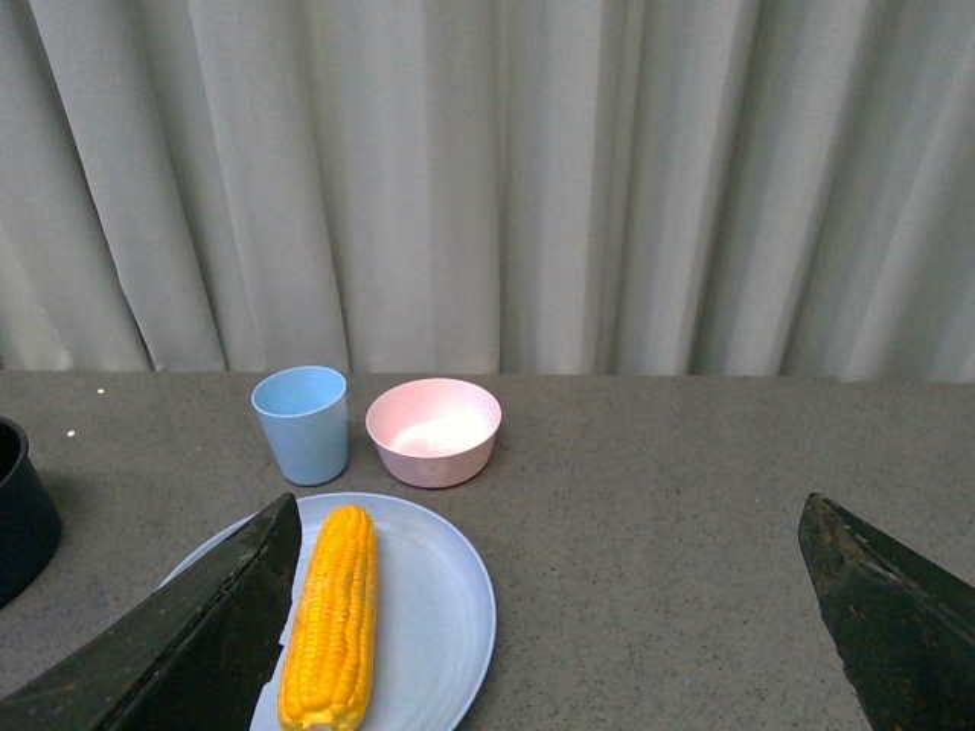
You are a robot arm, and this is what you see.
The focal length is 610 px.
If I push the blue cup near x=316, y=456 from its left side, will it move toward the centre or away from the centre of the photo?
toward the centre
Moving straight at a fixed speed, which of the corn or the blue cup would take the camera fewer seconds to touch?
the corn
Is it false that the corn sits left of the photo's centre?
no
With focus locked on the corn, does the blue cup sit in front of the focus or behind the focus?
behind the focus
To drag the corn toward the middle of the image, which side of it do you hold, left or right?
right
